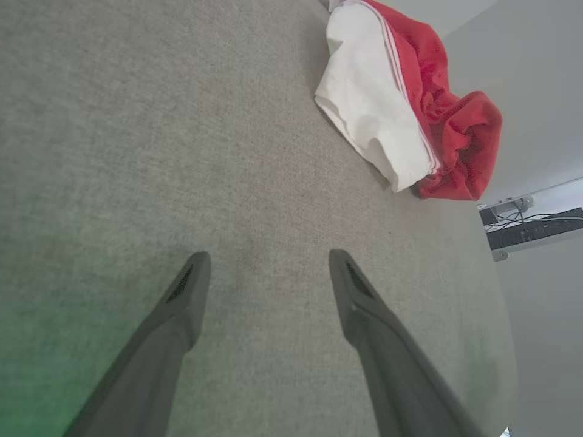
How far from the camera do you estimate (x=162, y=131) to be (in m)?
0.11

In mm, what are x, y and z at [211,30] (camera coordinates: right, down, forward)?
(-41, -97, 146)

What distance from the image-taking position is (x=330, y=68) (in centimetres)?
19.1

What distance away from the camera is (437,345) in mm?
255

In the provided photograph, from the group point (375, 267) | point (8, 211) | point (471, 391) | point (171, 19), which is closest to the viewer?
point (8, 211)

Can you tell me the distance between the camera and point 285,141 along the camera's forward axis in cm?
16.5

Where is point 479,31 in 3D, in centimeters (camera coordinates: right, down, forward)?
(37.9, -37.7, 59.5)

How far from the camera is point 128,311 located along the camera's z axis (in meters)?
0.09

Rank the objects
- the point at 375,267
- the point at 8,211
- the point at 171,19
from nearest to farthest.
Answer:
the point at 8,211, the point at 171,19, the point at 375,267

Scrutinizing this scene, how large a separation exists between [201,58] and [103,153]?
71 mm

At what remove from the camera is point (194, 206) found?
0.11 meters

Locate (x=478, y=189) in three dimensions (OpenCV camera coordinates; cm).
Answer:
(15.6, -2.5, 25.5)

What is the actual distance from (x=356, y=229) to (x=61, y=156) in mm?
161

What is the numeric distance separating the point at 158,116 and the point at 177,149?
1.4cm

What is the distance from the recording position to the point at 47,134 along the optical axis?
8.3cm

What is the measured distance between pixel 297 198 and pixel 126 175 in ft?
0.28

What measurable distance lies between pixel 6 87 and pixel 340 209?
16.3 centimetres

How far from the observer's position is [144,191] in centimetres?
10.1

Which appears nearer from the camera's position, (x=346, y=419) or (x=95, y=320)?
(x=95, y=320)

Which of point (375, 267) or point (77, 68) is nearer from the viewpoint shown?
point (77, 68)

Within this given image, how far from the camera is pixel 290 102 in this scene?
0.18 meters

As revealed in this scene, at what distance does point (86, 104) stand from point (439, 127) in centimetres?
25.2

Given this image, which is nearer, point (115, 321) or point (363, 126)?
point (115, 321)
